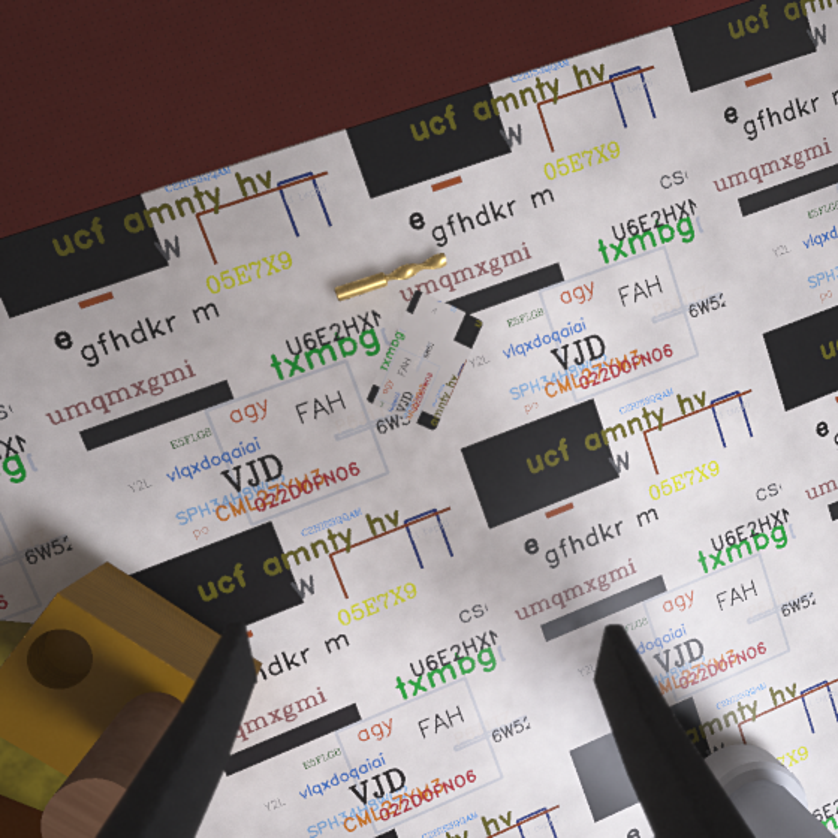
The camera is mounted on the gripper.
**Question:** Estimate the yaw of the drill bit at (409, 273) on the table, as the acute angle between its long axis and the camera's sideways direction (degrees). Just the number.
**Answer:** 19

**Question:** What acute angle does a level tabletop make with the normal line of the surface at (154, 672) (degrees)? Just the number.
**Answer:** 90

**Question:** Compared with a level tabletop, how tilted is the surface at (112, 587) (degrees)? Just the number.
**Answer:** 90

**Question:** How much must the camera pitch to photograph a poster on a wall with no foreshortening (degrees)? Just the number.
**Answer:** 83

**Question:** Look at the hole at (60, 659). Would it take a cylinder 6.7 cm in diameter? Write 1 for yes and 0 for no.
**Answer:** 0

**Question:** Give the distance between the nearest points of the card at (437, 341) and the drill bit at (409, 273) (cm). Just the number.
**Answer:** 0.9

